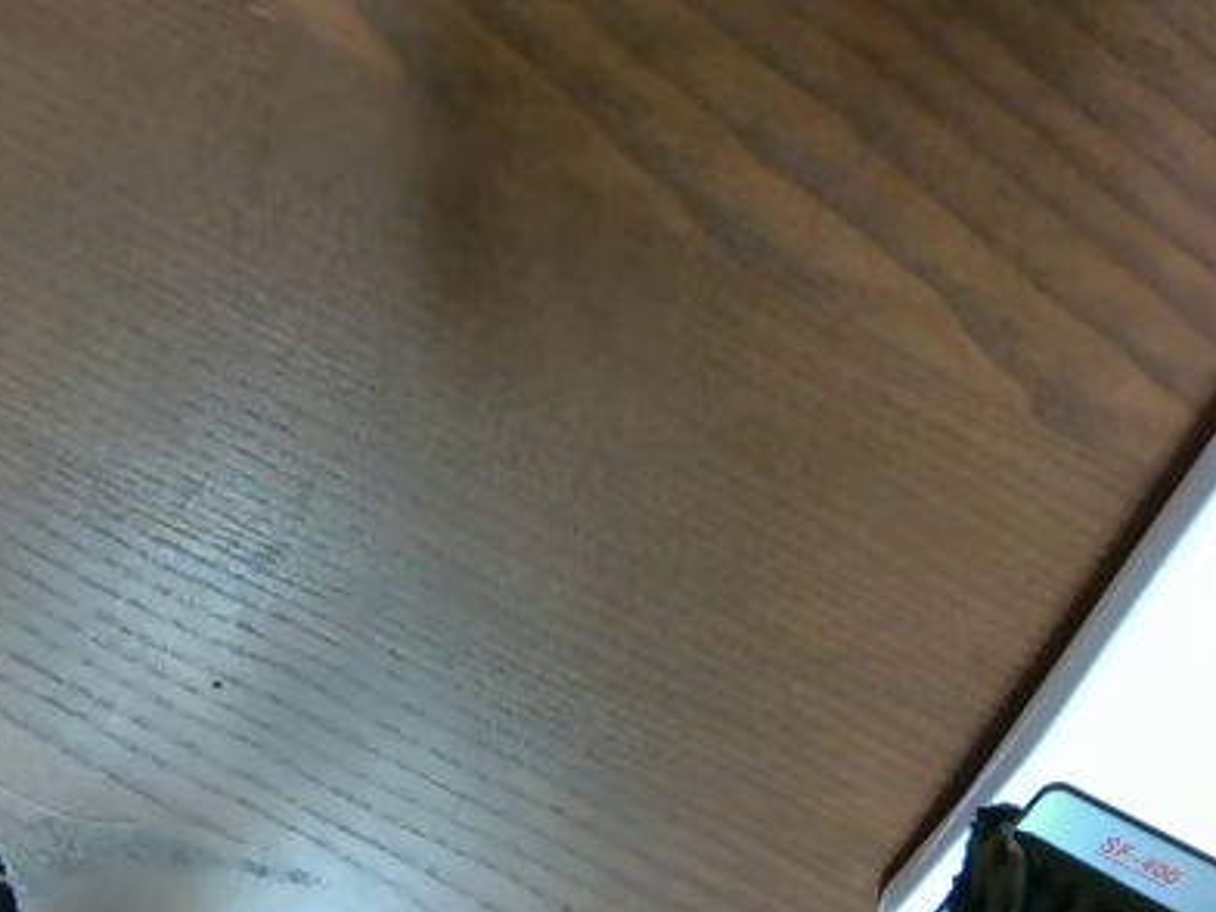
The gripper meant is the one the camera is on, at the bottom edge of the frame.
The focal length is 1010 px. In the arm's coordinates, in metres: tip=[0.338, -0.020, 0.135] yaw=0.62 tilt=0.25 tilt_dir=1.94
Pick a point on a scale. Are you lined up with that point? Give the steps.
Scale: pixel (1189, 764)
Where the gripper would land: (438, 547)
Gap right in the image ≈ 0.172 m
Gap up in the image ≈ -0.044 m
Image right, in the arm's axes = (cos(yaw), sin(yaw)) = (cos(0.62), sin(0.62)) = (0.814, 0.581)
Image up, in the arm's axes = (-sin(yaw), cos(yaw)) = (-0.581, 0.814)
Move = gap right · image right + gap up · image up = 0.172 · (0.814, 0.581) + (-0.044) · (-0.581, 0.814) = (0.166, 0.064) m
Target = tip + move = (0.338, -0.020) + (0.166, 0.064) = (0.504, 0.044) m
Distance to move = √(0.166² + 0.064²) = 0.178 m
Lined up (within 0.02 m)? 0.178 ≥ 0.02, so no
